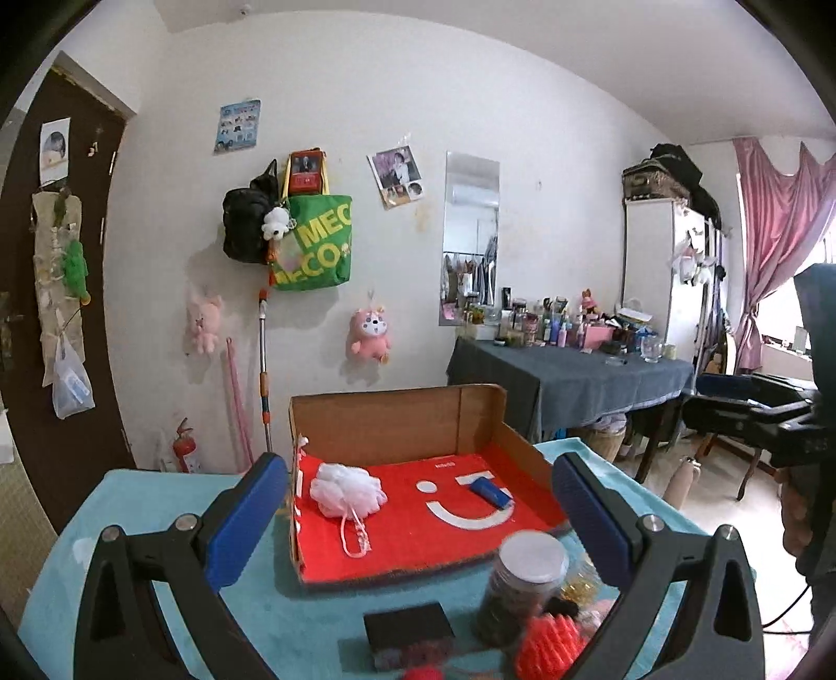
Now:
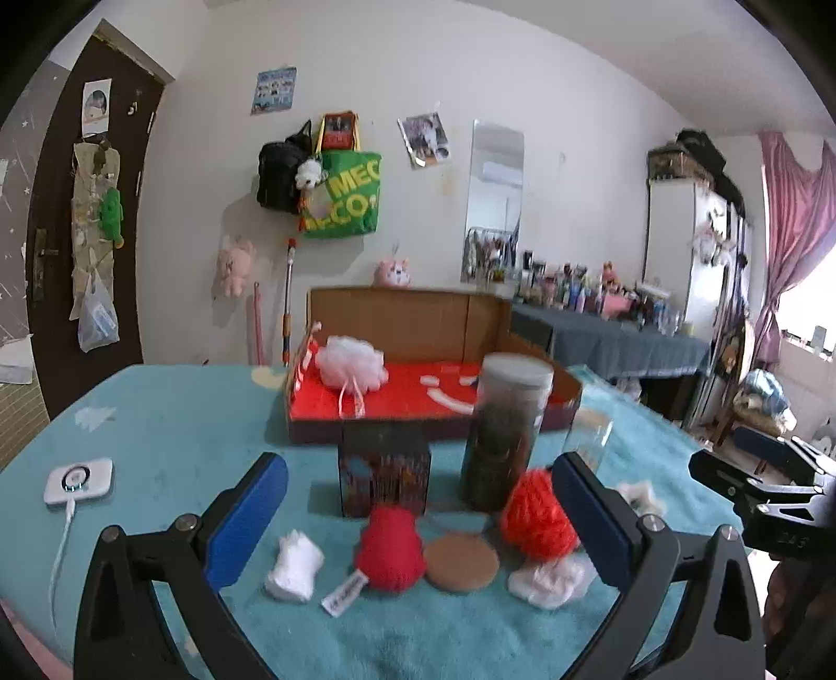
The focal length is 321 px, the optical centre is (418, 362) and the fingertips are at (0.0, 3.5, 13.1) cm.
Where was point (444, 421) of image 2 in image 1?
[453, 565]
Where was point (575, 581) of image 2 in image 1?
out of view
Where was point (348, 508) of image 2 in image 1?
[381, 670]
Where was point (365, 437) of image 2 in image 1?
[390, 627]
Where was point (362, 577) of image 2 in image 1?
out of view
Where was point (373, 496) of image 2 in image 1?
[403, 662]
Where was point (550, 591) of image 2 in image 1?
out of view
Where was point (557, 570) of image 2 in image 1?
out of view
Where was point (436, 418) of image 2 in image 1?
[446, 565]
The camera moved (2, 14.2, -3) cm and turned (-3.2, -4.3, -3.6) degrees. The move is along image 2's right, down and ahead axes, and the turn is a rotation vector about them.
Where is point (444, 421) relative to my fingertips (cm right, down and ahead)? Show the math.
Same point in image 1: (453, 565)
Lens distortion: too large to triangulate
Depth ≈ 33.5 cm
Right of the camera = (x − centre x) × depth / focal length = (444 − 418) × 33.5 / 321 = 2.7 cm
Down from the camera = (y − centre y) × depth / focal length = (421 − 362) × 33.5 / 321 = 6.2 cm
From the fingertips = (right, down, depth) − fingertips = (2.7, 6.2, 33.5) − (0.0, 3.5, 13.1) = (2.7, 2.7, 20.4) cm
Would closing now pinch that exact spot? no
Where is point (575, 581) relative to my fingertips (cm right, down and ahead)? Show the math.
Same point in image 1: out of view, so can't triangulate
Depth ≈ 16.6 cm
Right of the camera ≈ 11.0 cm
Down from the camera ≈ 15.3 cm
From the fingertips = (right, down, depth) − fingertips = (11.0, 15.3, 16.6) − (0.0, 3.5, 13.1) = (11.0, 11.8, 3.5) cm
Would closing now pinch that exact spot? no
